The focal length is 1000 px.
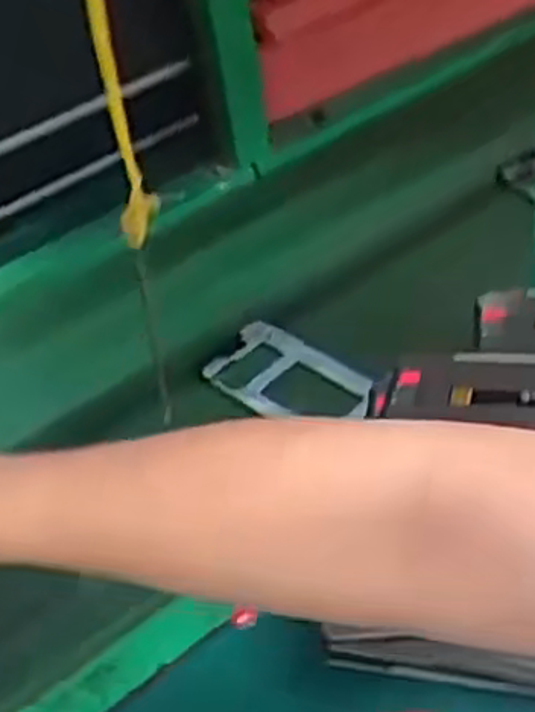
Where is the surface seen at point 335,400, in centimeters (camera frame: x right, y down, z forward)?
(5.1, 3.4, 75.0)

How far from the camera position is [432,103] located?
3.628 feet

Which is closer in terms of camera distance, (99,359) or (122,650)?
(122,650)

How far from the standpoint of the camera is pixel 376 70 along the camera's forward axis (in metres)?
1.084

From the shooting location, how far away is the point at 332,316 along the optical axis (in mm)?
836

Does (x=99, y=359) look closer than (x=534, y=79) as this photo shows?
Yes

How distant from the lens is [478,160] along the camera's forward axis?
94.9 centimetres

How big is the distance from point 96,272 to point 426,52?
49.3 centimetres

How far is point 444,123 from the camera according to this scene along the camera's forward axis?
112.1 cm

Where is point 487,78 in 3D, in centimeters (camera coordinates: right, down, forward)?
(24.5, -30.9, 111.7)

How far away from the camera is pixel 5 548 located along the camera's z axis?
44.3cm

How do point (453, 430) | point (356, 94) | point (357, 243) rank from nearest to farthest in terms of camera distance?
point (453, 430)
point (357, 243)
point (356, 94)

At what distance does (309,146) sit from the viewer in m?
1.079

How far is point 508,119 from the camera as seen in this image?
114.9cm

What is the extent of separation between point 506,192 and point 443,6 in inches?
10.97

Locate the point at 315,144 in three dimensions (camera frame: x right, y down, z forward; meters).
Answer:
(0.052, -0.226, 1.082)

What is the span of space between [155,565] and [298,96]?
0.721 m

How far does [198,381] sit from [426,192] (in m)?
0.317

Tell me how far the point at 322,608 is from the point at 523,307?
1.063 feet

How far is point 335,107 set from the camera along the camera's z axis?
42.06 inches

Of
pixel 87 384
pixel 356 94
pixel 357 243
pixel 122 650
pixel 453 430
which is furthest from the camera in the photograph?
pixel 356 94

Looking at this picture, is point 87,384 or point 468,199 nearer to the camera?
point 87,384

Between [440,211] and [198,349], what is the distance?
28.3 cm
